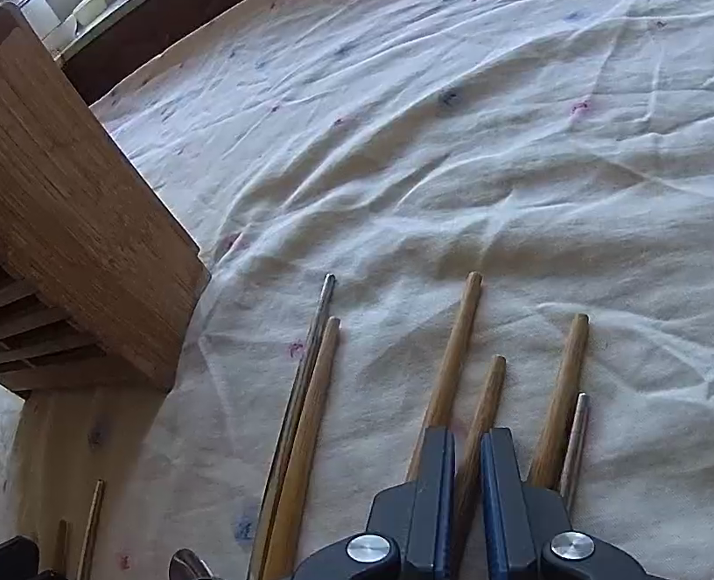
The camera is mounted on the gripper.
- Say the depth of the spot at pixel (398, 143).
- Looks like 219 mm.
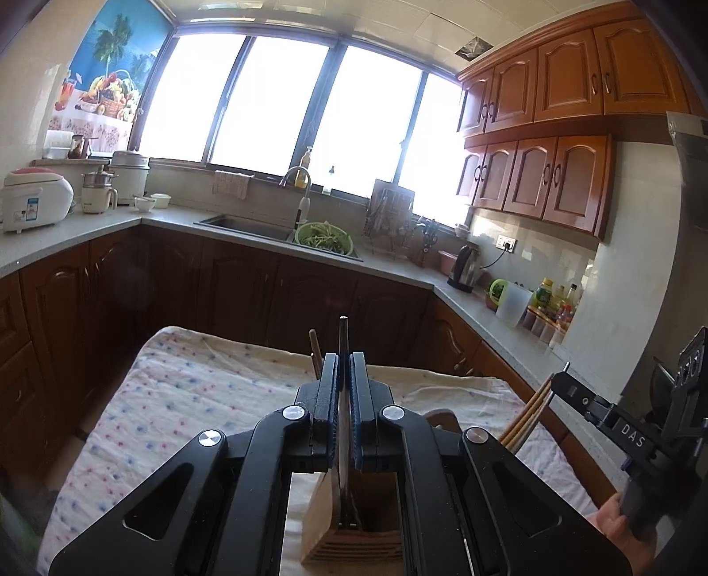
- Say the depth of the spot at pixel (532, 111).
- Looks like 811 mm.
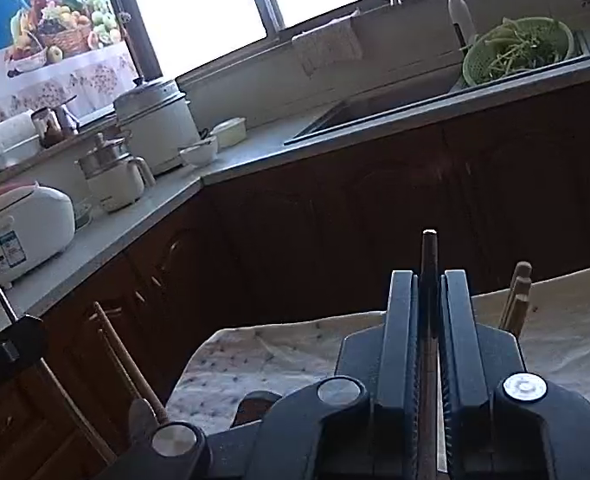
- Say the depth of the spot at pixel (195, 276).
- Looks like 1458 mm.
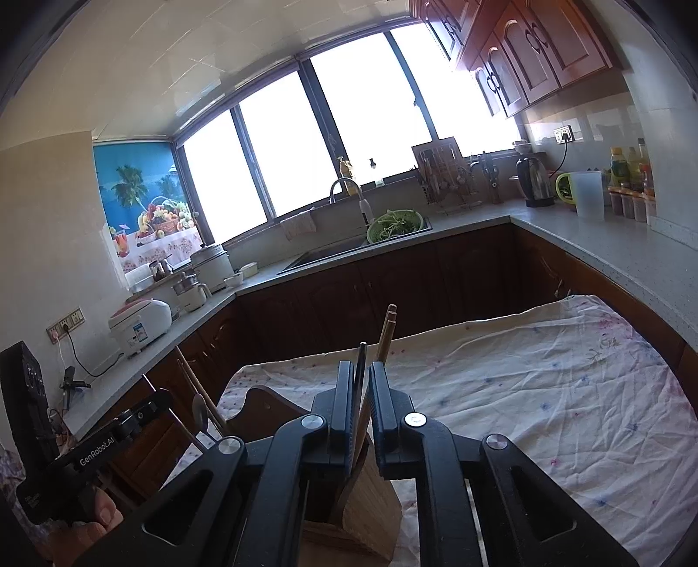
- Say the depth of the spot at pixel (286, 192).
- Looks like 1884 mm.
